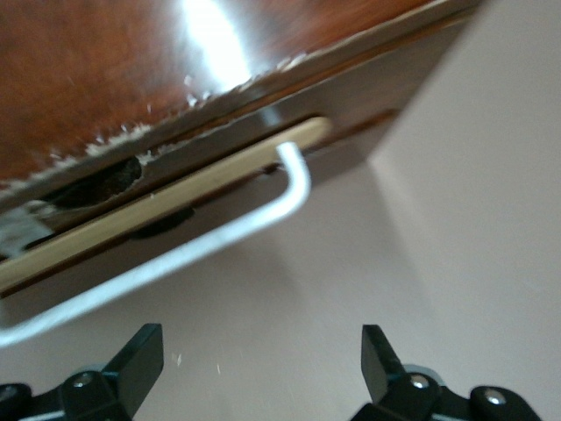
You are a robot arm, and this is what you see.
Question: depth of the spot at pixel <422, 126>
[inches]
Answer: 13.1in.

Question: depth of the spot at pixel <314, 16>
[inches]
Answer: 4.5in.

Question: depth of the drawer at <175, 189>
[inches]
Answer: 6.0in.

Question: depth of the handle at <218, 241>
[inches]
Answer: 6.0in.

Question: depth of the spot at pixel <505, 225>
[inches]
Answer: 12.4in.

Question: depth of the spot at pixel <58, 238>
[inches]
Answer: 5.6in.

